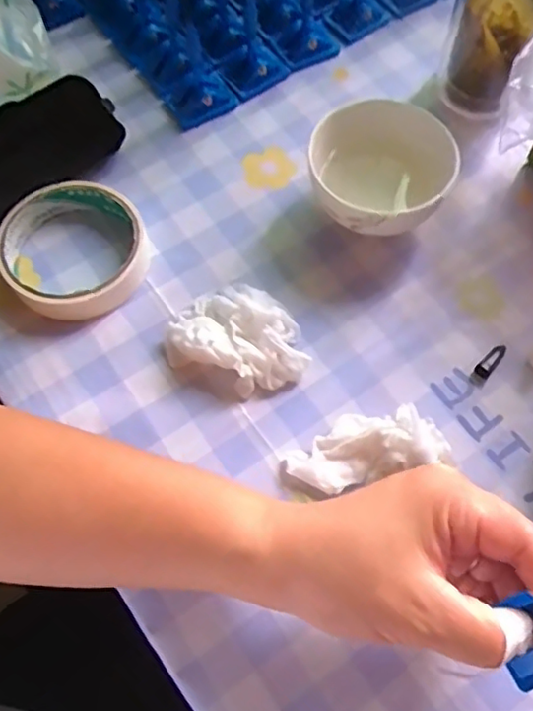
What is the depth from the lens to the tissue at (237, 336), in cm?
36.1
